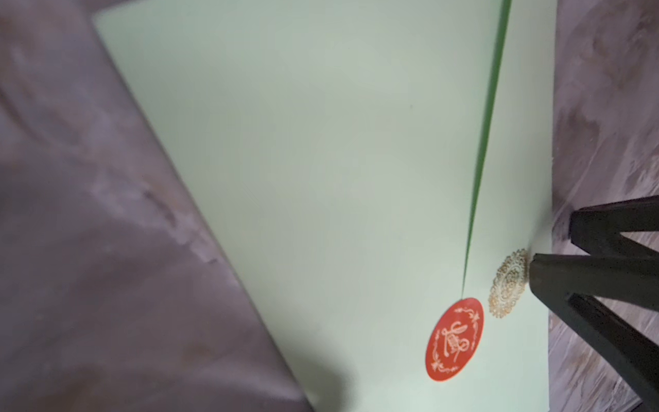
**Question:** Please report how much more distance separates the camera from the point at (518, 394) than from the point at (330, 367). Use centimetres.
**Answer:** 6.9 centimeters.

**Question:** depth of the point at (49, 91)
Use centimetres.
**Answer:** 5.1 centimeters.

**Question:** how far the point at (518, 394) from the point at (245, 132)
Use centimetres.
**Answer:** 17.5 centimeters.

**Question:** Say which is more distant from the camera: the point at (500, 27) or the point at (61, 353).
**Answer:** The point at (500, 27).

